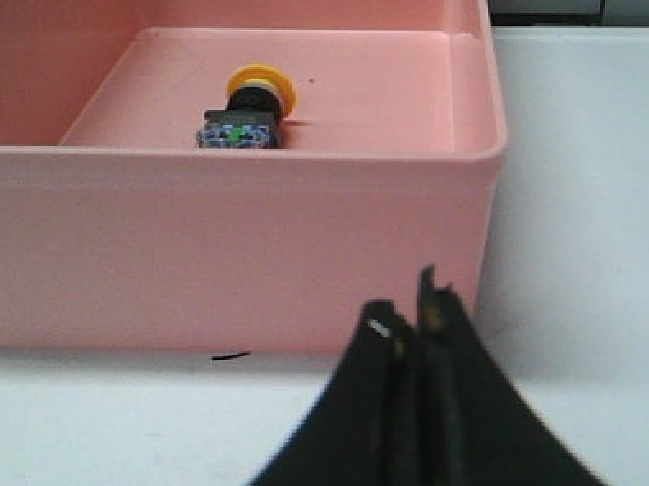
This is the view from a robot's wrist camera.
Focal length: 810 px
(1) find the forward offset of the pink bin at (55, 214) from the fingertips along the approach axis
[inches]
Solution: 6.1
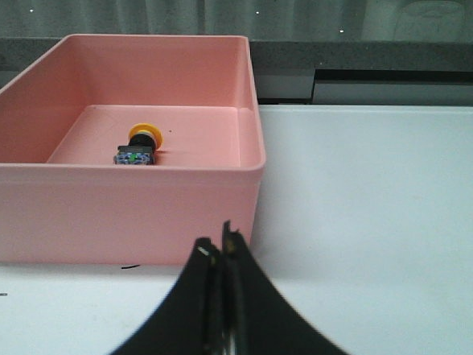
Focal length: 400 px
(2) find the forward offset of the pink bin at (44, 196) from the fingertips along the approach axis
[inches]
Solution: 6.1
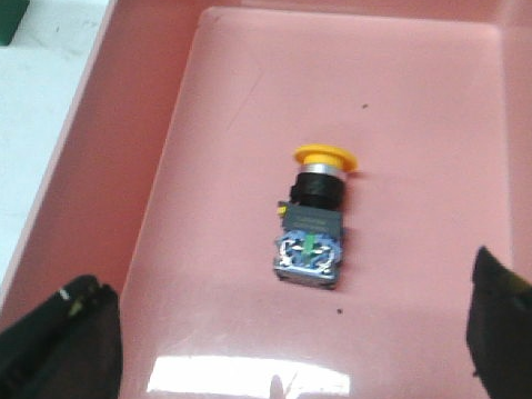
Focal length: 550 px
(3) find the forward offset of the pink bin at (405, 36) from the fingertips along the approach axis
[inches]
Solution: 11.6
